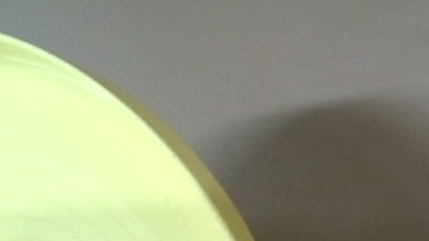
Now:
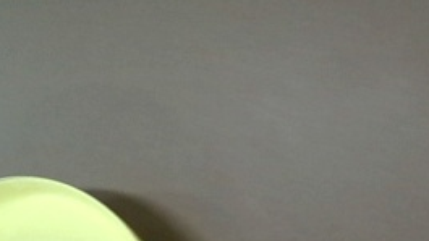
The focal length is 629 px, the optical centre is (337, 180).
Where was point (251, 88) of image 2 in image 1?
[234, 26]
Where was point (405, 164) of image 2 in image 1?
out of view
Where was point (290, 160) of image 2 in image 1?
[289, 113]
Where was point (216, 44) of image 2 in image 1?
out of view
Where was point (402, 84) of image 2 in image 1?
out of view
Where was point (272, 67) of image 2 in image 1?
out of view
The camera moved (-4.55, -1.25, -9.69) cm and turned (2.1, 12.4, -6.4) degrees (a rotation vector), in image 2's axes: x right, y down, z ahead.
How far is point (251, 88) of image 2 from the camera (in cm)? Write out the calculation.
Match in image 1: (234, 26)
Lens distortion: small
With the camera's turn undone = (234, 26) rotated by (-2.1, -12.4, 6.4) degrees = (107, 23)
Disparity in x = 107 - 251 = -144 px
Pixels from centre = 107 - 337 = -230 px
Depth = (focal length × move right - pixels from centre × move ahead) / disparity = (629 × (-4.55) - (-230) × (-9.69)) / (-144) = (-2861.95 - 2228.7) / (-144) = -5090.65 / (-144) = 35.4 cm
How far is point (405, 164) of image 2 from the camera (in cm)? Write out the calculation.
Match in image 1: out of view, so can't triangulate
Depth ≈ 32.7 cm
